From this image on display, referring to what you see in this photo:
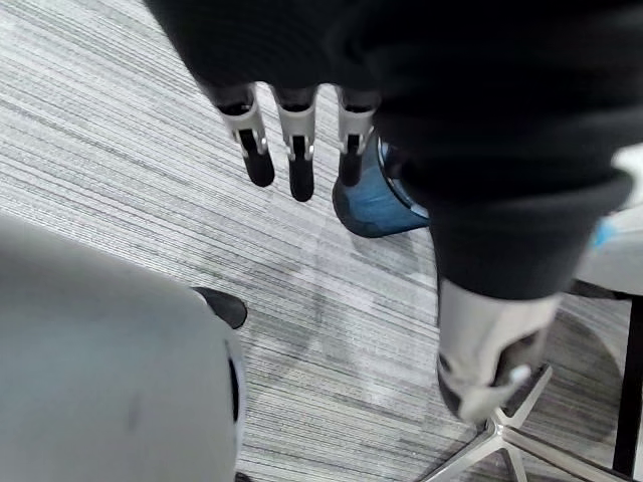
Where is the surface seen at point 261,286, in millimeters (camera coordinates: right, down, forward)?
(-127, 68, 549)

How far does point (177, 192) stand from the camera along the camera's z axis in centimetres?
52.1

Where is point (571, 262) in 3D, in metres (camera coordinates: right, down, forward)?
(0.042, 0.002, 0.053)

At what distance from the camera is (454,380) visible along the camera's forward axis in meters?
0.08

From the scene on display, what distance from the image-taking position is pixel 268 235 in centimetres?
56.5

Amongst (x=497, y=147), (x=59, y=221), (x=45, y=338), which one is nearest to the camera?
(x=497, y=147)

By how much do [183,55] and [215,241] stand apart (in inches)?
19.35

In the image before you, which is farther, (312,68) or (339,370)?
(339,370)

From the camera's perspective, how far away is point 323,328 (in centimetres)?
57.8

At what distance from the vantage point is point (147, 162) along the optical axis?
0.51m

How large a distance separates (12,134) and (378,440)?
804 mm

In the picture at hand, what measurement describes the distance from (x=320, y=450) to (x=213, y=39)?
63.2 centimetres

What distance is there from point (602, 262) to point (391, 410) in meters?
0.45

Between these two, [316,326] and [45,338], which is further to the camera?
[316,326]

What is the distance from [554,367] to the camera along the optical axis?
75.6 cm

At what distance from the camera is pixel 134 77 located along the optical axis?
521 mm

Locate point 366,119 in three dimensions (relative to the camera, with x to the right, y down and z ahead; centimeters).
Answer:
(1.5, -5.4, 12.7)

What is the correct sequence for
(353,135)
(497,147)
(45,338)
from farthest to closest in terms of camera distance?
1. (353,135)
2. (45,338)
3. (497,147)

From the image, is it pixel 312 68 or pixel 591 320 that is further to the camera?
pixel 591 320

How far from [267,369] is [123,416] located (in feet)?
1.52

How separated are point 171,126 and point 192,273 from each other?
26.2 centimetres

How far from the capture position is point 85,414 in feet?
0.30

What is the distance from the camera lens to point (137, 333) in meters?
0.12
